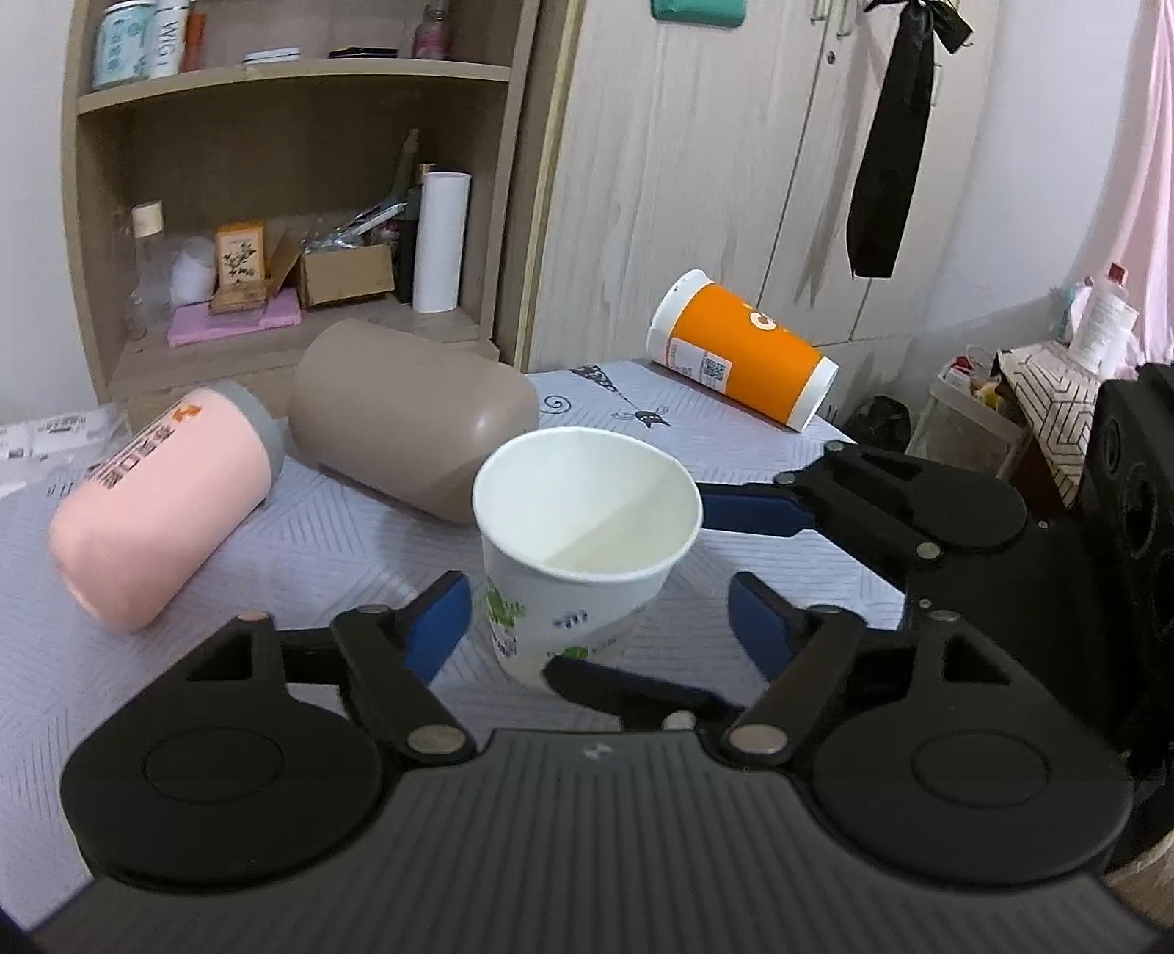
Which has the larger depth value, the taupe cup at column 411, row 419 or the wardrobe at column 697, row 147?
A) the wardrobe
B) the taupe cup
A

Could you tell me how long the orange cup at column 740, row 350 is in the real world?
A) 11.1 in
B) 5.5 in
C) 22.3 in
B

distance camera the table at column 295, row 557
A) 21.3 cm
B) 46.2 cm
A

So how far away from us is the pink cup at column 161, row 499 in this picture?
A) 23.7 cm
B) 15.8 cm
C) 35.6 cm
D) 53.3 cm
B

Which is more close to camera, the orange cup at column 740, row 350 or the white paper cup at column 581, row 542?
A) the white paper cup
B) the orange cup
A

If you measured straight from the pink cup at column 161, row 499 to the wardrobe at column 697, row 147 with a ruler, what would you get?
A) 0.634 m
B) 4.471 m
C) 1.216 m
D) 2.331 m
A

